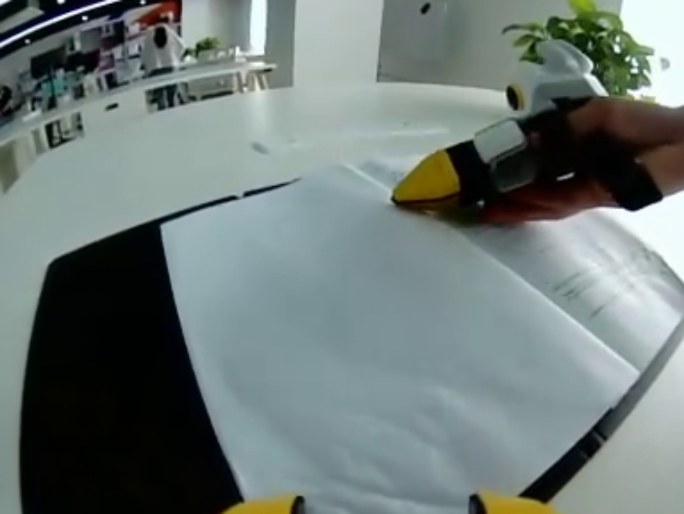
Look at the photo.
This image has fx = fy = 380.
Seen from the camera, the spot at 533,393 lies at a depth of 14.4cm.
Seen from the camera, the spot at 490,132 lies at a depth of 22.1cm.
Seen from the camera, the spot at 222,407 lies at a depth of 14.7cm.
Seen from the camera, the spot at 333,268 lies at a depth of 22.6cm.
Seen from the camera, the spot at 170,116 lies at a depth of 74.1cm.
